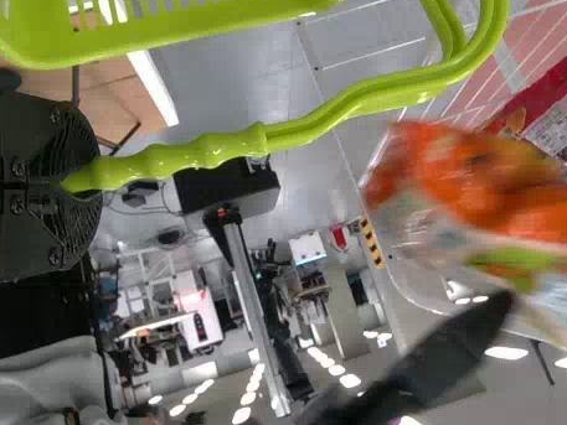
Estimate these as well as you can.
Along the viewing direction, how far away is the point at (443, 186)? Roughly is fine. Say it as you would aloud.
twenty-seven centimetres
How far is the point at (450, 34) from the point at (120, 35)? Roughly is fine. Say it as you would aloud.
twenty-five centimetres
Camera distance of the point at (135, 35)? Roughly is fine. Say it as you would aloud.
thirty-six centimetres
